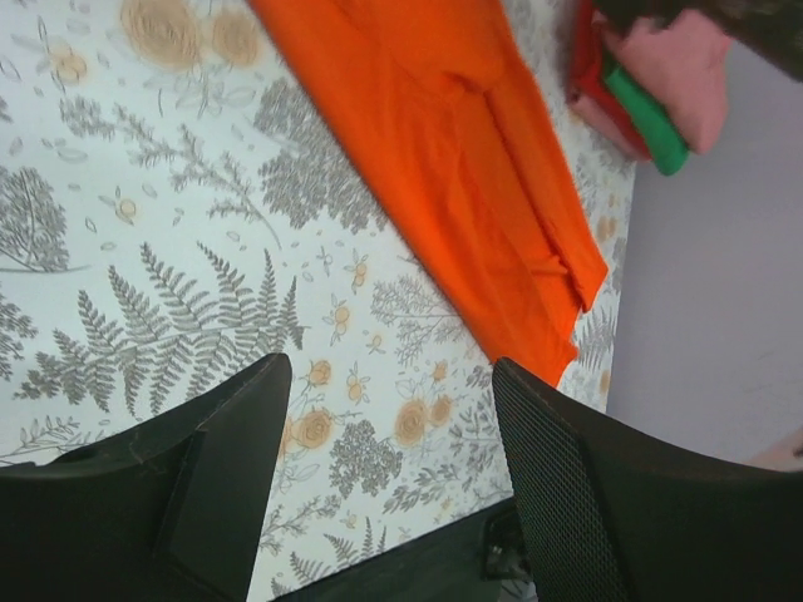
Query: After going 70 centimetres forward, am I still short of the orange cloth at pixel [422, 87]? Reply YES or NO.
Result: NO
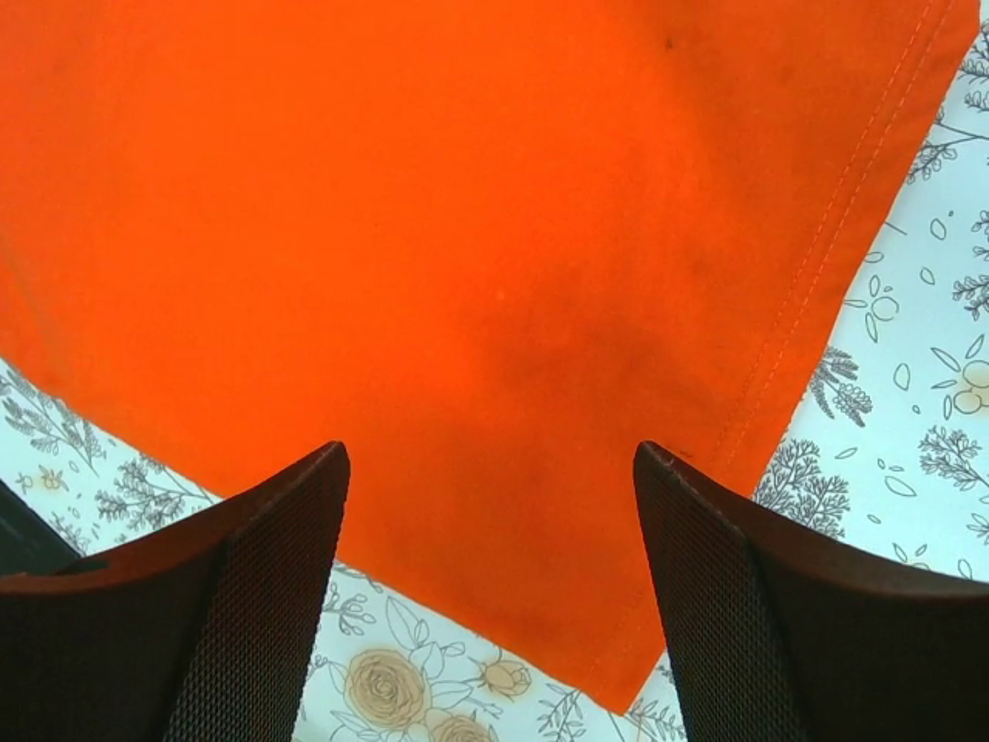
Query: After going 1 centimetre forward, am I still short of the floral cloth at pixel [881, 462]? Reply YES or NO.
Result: YES
